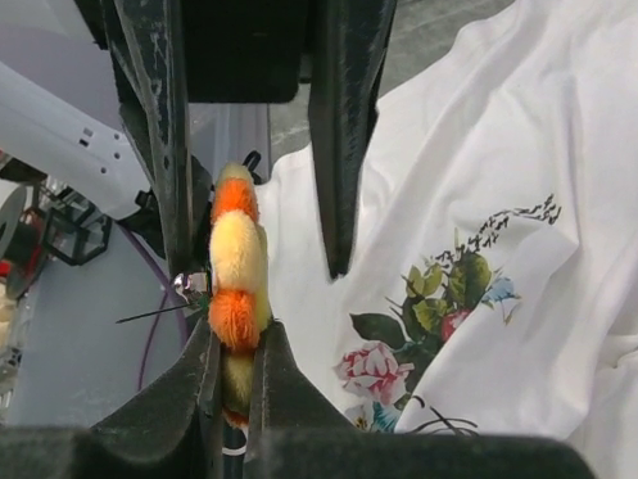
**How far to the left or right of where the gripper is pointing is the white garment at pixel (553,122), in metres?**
0.220 metres right.

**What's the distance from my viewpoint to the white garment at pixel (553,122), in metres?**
0.415 metres.

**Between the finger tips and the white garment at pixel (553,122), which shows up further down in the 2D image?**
The finger tips.

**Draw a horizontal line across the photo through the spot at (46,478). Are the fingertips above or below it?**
Above.

